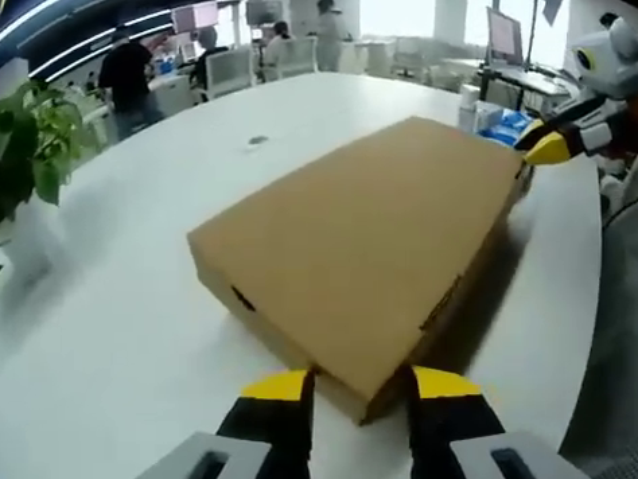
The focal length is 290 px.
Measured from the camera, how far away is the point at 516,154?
23.5cm

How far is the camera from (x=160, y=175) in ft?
1.576

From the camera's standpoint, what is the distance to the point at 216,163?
18.74 inches

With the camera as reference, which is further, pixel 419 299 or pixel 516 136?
pixel 516 136

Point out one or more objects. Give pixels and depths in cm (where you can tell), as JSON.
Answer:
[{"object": "shut brown cardboard shoe box", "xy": [351, 248], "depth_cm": 15.2}, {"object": "white round table", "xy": [96, 328]}]

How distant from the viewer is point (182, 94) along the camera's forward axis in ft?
8.032

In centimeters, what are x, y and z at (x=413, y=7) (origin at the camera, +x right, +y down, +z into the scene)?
(138.1, -390.3, 334.9)

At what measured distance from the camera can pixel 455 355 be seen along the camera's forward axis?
18.5 cm

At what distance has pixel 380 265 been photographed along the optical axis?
142 mm

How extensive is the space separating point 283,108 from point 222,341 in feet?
2.120

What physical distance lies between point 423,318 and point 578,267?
0.881ft

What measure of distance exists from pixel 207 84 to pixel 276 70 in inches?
34.31

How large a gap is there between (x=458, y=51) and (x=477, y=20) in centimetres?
71.6

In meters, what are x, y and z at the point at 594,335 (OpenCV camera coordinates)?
(0.272, 0.099, 0.170)

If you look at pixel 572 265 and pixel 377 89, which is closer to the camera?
pixel 572 265

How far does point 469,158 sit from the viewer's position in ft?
0.753

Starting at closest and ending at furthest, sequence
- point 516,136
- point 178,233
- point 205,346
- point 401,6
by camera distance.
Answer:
point 205,346
point 178,233
point 516,136
point 401,6

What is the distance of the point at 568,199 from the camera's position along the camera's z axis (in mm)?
318
